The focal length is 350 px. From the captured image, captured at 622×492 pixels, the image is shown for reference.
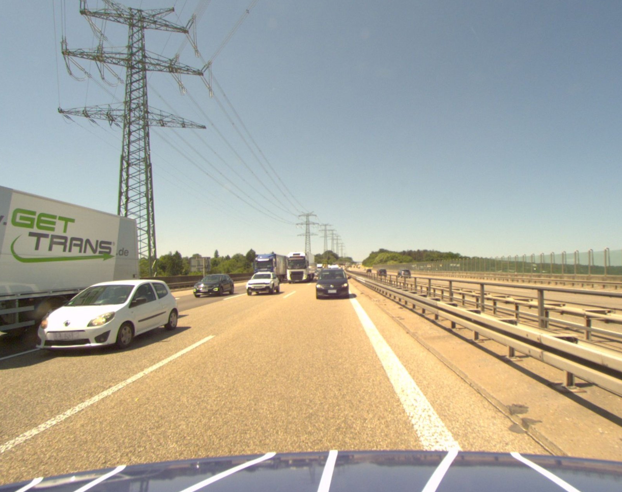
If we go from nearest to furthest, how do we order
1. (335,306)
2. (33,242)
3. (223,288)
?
(33,242) → (335,306) → (223,288)

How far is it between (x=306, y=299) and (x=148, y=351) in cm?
1229

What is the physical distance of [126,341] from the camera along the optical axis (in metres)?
7.83

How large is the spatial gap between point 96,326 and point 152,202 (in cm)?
7854

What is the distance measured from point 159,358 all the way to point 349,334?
172 inches

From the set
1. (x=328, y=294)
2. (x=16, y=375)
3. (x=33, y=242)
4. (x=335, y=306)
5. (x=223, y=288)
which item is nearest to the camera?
(x=16, y=375)

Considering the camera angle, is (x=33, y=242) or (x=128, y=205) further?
(x=128, y=205)

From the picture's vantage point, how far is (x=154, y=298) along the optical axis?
9.43 metres

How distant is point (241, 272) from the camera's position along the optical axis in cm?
6186

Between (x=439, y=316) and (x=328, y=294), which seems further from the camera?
(x=328, y=294)

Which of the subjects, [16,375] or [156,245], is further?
[156,245]

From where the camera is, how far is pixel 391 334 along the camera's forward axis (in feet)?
27.8

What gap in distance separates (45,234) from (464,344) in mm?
10276

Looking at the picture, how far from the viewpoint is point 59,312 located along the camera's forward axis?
8016 mm

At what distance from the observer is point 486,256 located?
55.8 m

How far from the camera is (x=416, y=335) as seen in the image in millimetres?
7952

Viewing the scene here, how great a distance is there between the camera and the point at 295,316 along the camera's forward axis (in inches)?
502

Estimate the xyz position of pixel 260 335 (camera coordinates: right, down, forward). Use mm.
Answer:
(-1290, 2361, 9201)

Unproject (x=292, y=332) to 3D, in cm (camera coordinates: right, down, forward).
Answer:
(-46, 235, 945)

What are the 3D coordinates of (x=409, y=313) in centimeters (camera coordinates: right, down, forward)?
(332, 227, 1150)

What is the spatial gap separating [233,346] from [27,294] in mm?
5093

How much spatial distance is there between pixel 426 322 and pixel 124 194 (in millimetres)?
77324

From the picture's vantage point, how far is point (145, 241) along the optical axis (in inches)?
2901
